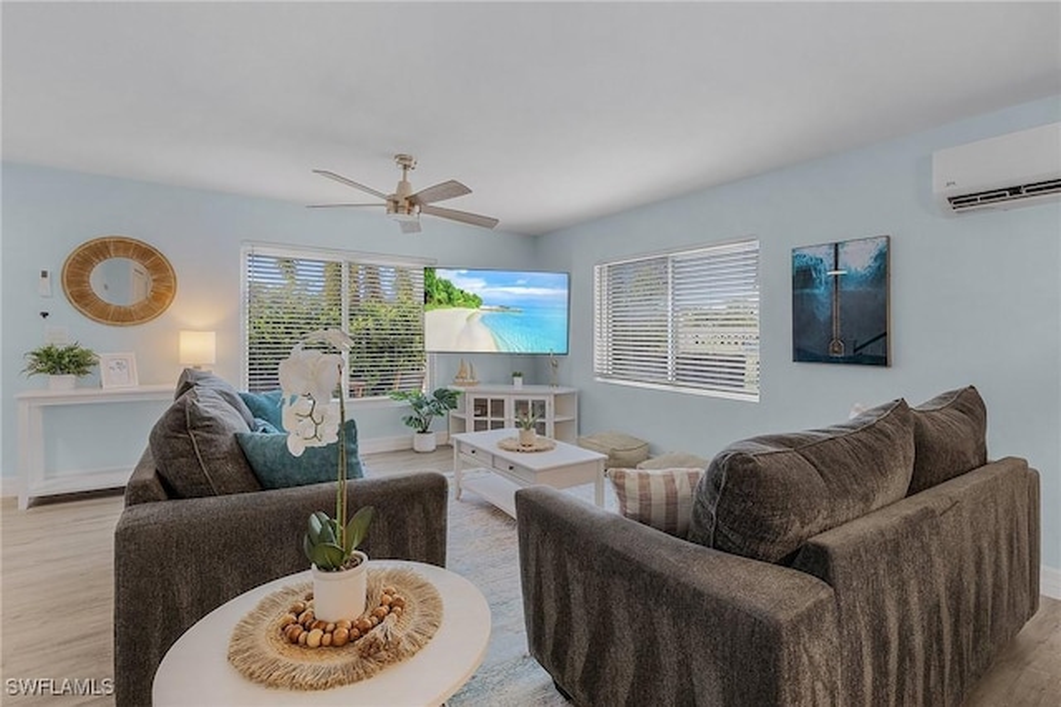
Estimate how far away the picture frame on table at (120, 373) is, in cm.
377.8
